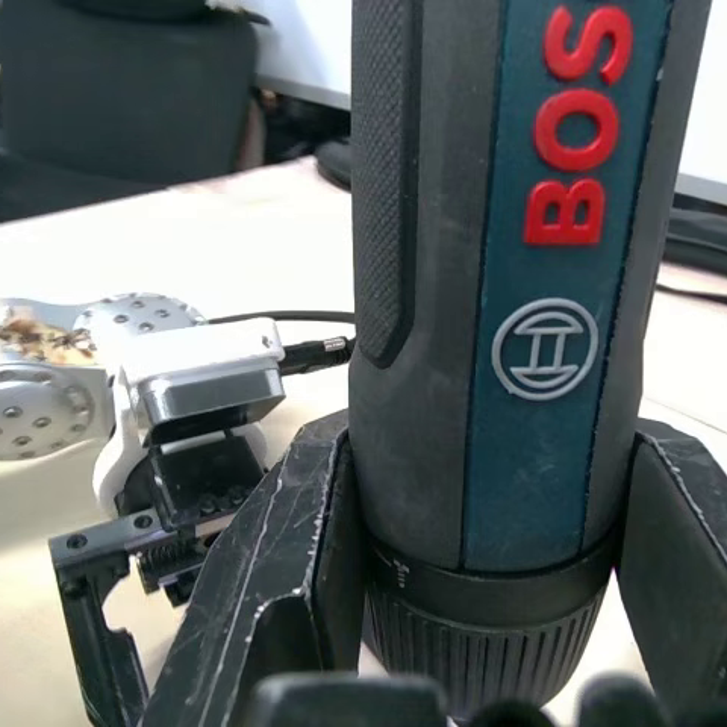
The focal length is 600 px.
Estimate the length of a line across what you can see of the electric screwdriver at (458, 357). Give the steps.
Actual size: about 3.4 cm
Edges: (353, 356), (641, 360)
Apparent size = sqrt((641 - 353)^2 + (360 - 356)^2) = 288 px
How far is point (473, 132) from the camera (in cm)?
5.7
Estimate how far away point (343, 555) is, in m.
0.067
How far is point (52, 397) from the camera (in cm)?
21.9
